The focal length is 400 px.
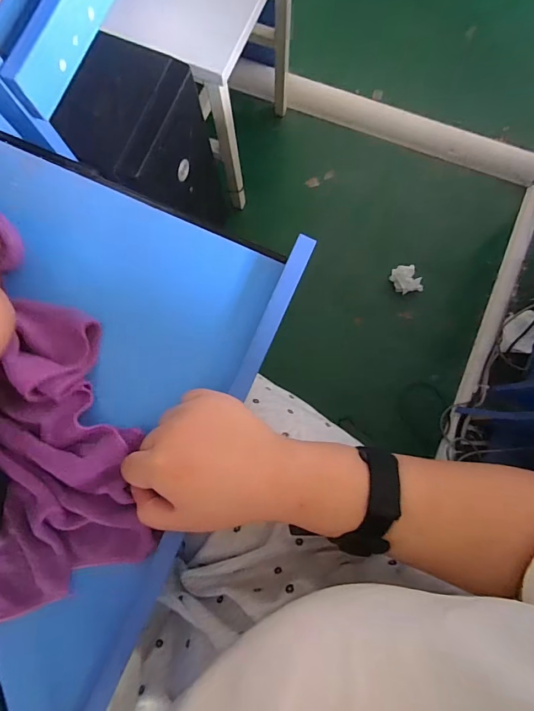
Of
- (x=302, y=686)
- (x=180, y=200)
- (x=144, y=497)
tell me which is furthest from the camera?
(x=180, y=200)

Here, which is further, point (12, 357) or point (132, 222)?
point (132, 222)

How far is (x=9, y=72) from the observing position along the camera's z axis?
1.179ft

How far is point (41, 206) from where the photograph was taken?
1.115ft

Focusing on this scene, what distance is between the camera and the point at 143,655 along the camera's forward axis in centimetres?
37.1

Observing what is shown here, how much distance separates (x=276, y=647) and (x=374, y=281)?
90.2 centimetres

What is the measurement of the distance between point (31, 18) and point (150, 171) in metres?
0.200

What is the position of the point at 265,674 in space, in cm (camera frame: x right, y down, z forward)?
(-0.1, 16.8, 21.0)

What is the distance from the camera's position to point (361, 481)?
27.2cm

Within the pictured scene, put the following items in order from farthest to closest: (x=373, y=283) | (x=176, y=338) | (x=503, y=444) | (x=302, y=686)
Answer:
(x=373, y=283) → (x=503, y=444) → (x=176, y=338) → (x=302, y=686)

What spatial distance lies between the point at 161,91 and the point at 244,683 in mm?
627

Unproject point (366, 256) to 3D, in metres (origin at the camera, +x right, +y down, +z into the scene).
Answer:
(0.253, -0.252, 1.019)

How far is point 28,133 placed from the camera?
0.402 m

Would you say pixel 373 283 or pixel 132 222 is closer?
pixel 132 222

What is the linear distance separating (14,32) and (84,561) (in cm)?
45.3

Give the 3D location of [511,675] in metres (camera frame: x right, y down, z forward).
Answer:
(0.098, 0.128, 0.160)

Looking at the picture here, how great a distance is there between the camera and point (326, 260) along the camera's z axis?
3.496 feet

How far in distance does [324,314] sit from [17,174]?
816mm

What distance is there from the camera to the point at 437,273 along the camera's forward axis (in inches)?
38.60

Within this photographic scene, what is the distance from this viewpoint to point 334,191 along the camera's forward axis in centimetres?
104.6

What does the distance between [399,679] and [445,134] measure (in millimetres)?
1157

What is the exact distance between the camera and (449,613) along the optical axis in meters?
0.200

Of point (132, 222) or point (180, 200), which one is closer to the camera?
point (132, 222)
